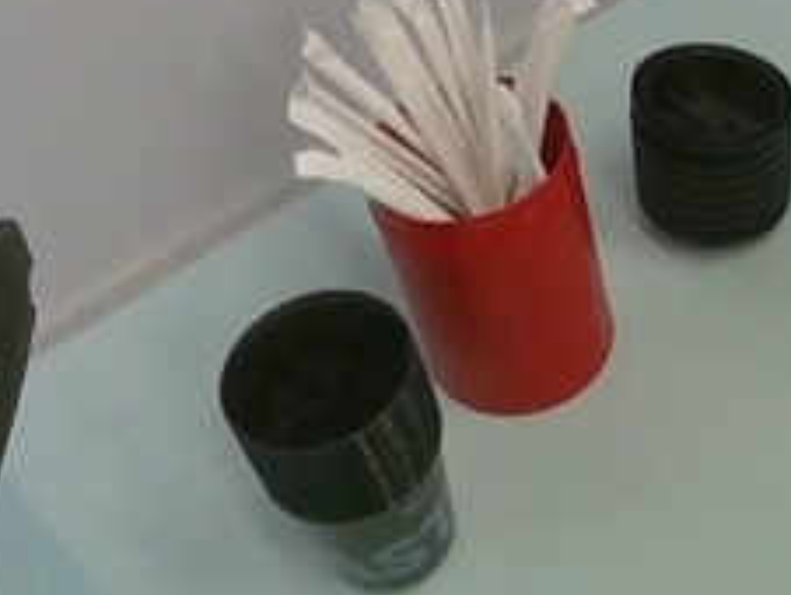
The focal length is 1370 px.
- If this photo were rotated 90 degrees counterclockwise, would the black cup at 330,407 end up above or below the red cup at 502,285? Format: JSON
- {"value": "below"}
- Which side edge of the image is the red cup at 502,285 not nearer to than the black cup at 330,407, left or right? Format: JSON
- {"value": "left"}
